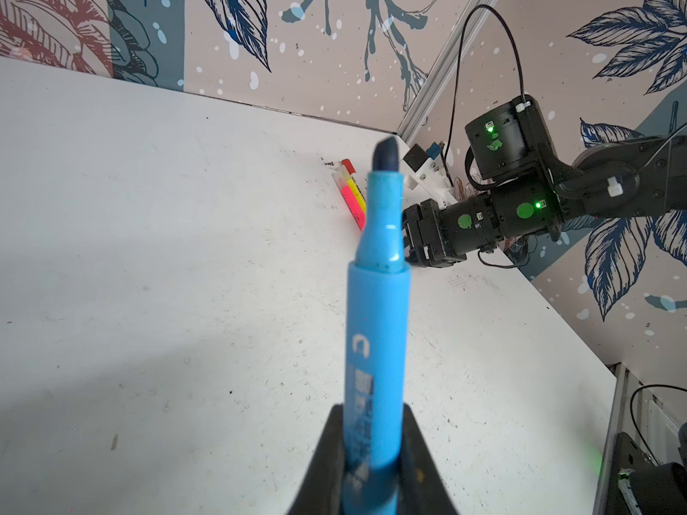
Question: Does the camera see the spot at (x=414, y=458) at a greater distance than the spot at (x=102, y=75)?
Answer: nope

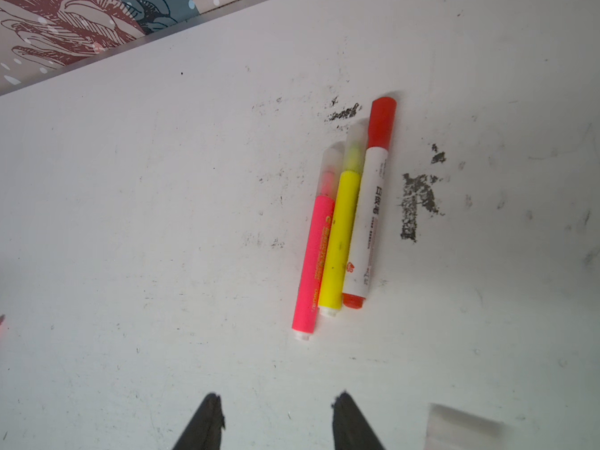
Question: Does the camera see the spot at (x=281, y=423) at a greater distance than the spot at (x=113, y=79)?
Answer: nope

